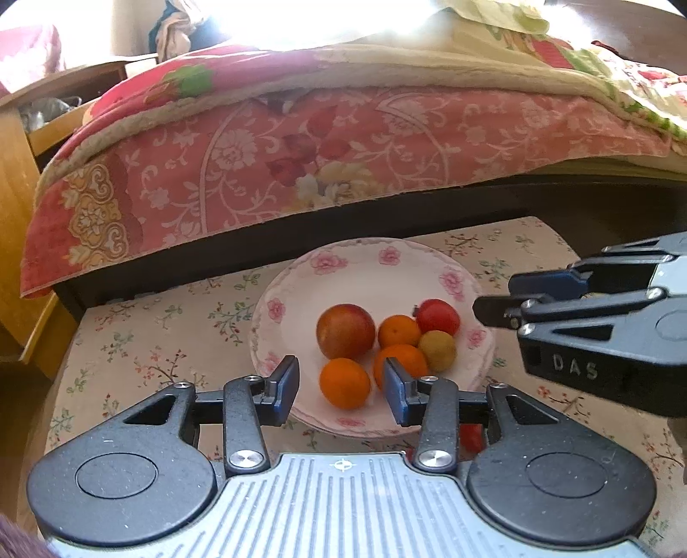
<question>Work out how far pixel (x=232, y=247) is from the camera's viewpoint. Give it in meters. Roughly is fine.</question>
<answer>around 0.31 meters</answer>
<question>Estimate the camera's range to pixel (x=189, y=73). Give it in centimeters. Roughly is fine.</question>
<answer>around 22 centimeters</answer>
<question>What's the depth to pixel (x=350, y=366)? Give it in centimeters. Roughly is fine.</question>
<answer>around 20 centimeters</answer>
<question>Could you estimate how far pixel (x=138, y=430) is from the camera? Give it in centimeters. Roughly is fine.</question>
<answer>around 6 centimeters</answer>
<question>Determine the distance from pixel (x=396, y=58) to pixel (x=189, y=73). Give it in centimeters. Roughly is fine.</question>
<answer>around 19 centimeters</answer>
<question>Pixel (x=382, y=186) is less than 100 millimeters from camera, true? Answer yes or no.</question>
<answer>no</answer>
